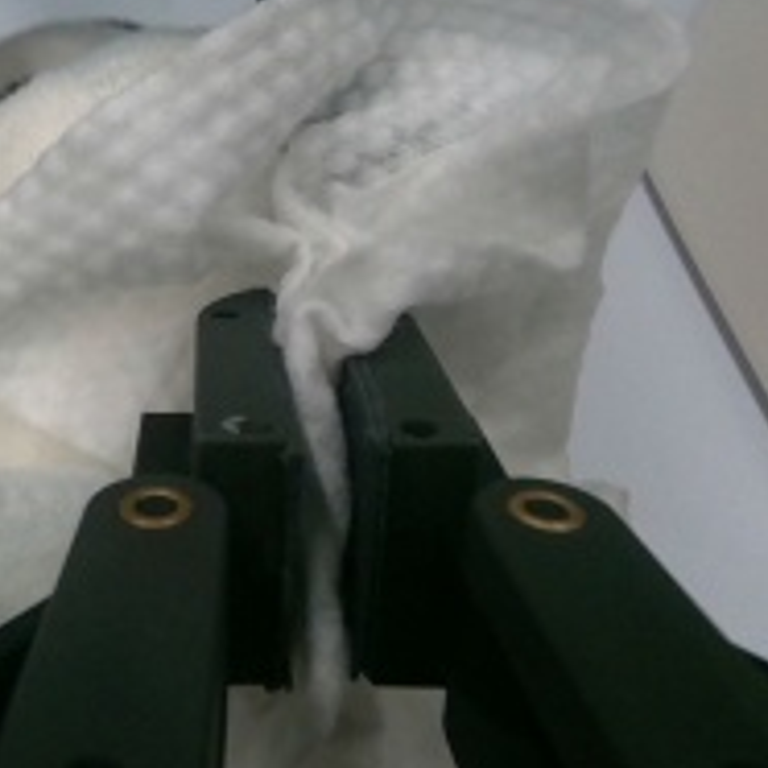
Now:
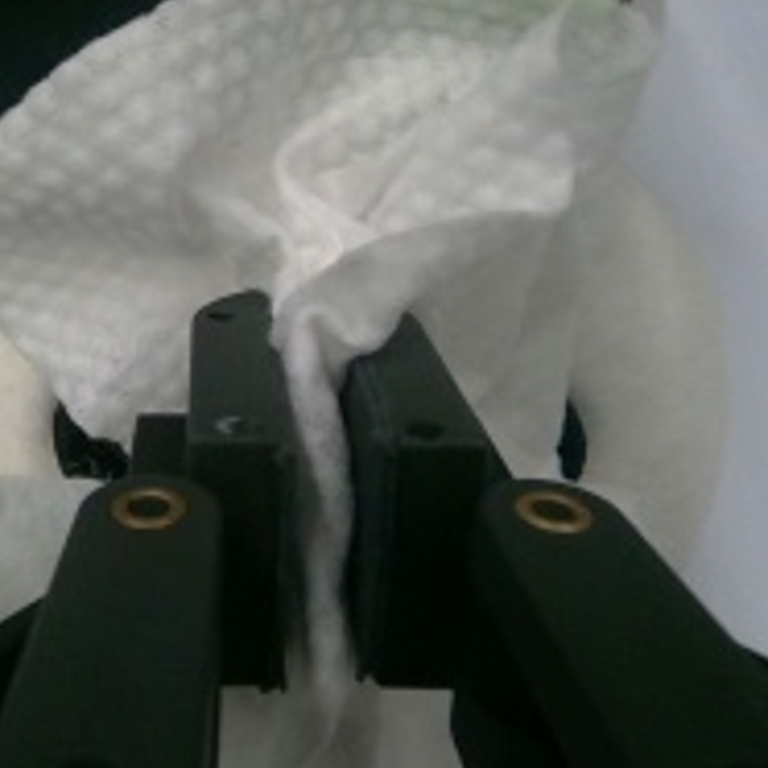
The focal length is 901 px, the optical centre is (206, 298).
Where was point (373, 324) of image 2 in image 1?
moved
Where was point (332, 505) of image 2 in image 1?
moved
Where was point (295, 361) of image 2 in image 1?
moved
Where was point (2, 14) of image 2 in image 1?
moved
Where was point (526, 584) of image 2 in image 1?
on the gripper
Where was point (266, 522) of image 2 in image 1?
on the gripper
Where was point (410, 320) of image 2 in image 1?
moved
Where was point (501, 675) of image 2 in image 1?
on the gripper
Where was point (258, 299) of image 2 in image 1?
moved
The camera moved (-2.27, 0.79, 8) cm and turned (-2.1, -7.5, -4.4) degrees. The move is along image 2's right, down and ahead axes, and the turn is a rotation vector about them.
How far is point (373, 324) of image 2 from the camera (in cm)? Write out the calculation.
Same point in image 1: it moved, so can't triangulate
Depth by eye: about 9.2 cm
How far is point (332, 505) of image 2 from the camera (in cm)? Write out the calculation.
Same point in image 1: it moved, so can't triangulate
Depth by eye: about 8.6 cm
